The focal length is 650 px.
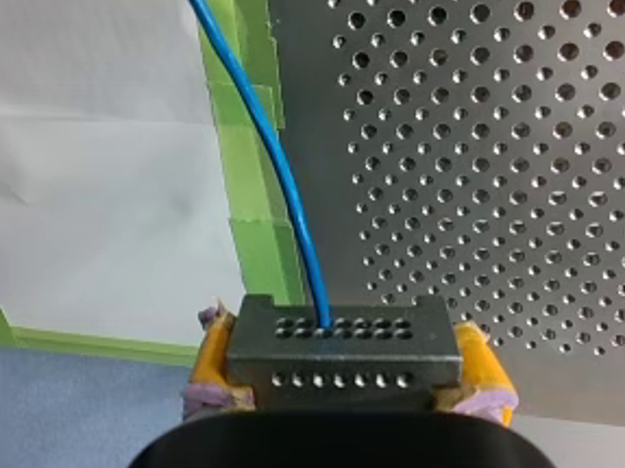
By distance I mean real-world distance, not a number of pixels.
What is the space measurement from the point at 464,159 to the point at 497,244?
5.9 centimetres

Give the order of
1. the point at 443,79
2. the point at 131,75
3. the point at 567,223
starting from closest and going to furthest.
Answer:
the point at 443,79, the point at 567,223, the point at 131,75

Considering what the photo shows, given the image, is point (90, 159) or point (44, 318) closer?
point (90, 159)

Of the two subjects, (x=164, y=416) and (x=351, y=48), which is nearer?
(x=351, y=48)

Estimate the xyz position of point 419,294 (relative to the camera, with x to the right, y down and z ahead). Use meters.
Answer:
(0.069, 0.039, 0.420)

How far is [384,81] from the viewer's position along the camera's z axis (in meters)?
0.34

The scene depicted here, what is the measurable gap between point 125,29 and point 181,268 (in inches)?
6.64

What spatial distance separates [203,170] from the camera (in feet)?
1.35

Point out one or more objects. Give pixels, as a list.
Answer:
- black connector [340, 342]

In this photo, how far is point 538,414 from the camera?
44.6 centimetres

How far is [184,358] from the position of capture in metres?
0.54

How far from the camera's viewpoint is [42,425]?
2.174ft

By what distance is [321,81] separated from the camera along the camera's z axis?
35.2cm

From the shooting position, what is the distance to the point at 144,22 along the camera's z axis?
368 mm

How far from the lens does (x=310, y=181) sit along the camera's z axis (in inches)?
15.40

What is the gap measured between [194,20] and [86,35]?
0.08m

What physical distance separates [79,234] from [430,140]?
0.901 feet

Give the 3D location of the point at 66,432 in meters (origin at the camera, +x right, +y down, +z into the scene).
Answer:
(-0.244, 0.197, 0.661)
